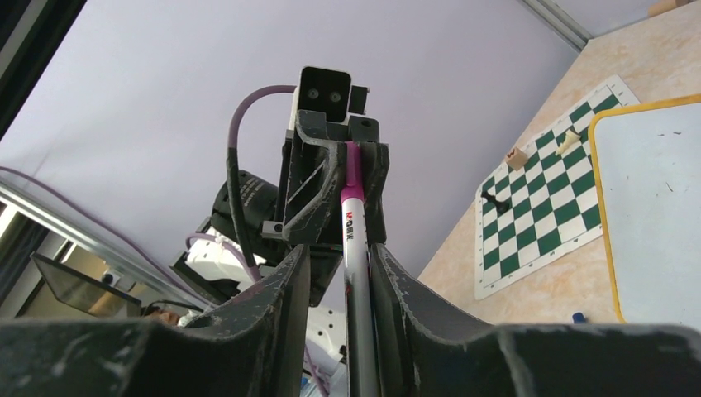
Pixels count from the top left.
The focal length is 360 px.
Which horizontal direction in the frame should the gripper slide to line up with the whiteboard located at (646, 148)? right
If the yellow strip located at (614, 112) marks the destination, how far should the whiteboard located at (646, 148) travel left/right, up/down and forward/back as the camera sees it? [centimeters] left by 1, up by 3, forward by 2
